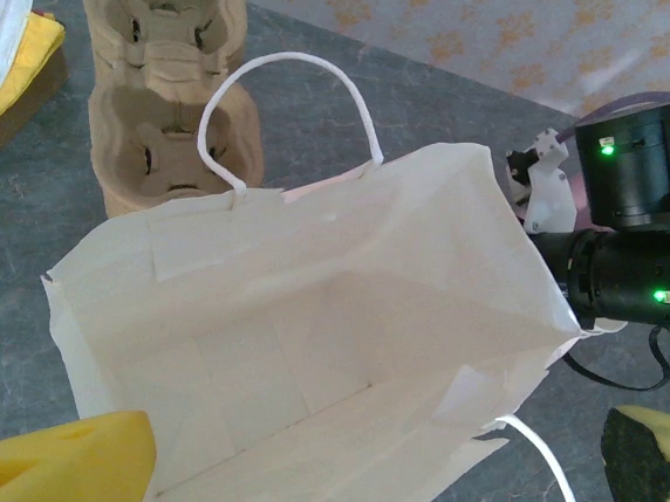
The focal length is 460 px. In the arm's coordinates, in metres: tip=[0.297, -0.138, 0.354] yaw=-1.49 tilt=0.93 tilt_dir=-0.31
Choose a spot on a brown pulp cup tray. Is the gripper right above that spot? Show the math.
Brown pulp cup tray: pixel (180, 26)
Spot straight below the gripper: (193, 442)
Gap right in the picture ~ -0.063 m
Gap up in the picture ~ 0.313 m
Picture right, in the arm's axes = (cos(yaw), sin(yaw)) = (cos(-1.49), sin(-1.49)) = (0.081, -0.997)
Picture up, in the arm's axes = (-sin(yaw), cos(yaw)) = (0.997, 0.081)
Move = gap right * picture right + gap up * picture up = -0.063 * (0.081, -0.997) + 0.313 * (0.997, 0.081) = (0.307, 0.088) m
Target = tip + move = (0.297, -0.138) + (0.307, 0.088) = (0.604, -0.050) m
Distance to move = sqrt(0.307**2 + 0.088**2) = 0.319 m
Lined up (within 0.02 m)? 0.319 >= 0.02, so no
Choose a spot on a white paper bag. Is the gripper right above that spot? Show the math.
White paper bag: pixel (316, 344)
Spot straight below the gripper: (193, 442)
Gap right in the picture ~ 0.102 m
Gap up in the picture ~ 0.089 m
Picture right, in the arm's axes = (cos(yaw), sin(yaw)) = (cos(-1.49), sin(-1.49)) = (0.081, -0.997)
Picture up, in the arm's axes = (-sin(yaw), cos(yaw)) = (0.997, 0.081)
Move = gap right * picture right + gap up * picture up = 0.102 * (0.081, -0.997) + 0.089 * (0.997, 0.081) = (0.097, -0.094) m
Target = tip + move = (0.297, -0.138) + (0.097, -0.094) = (0.394, -0.232) m
Distance to move = sqrt(0.097**2 + (-0.094)**2) = 0.135 m
Lined up (within 0.02 m)? 0.135 >= 0.02, so no
